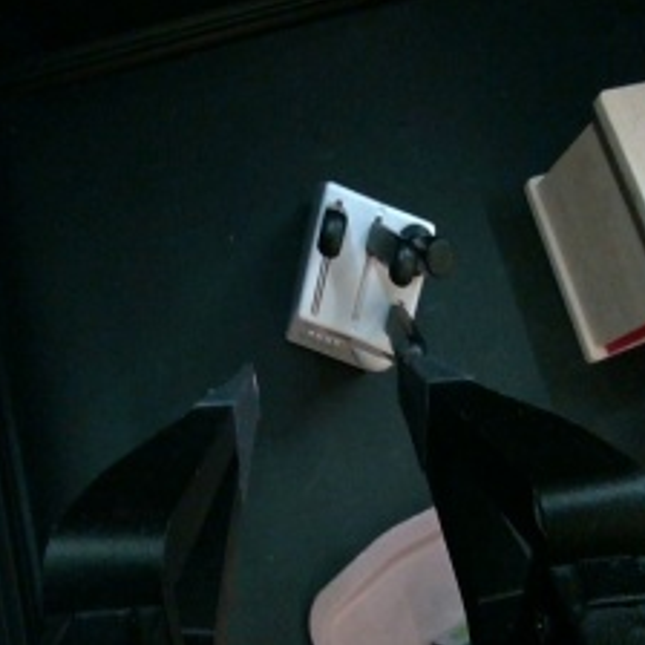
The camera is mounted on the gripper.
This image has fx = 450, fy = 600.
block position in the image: 361,289
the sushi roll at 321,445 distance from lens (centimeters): sushi roll not visible
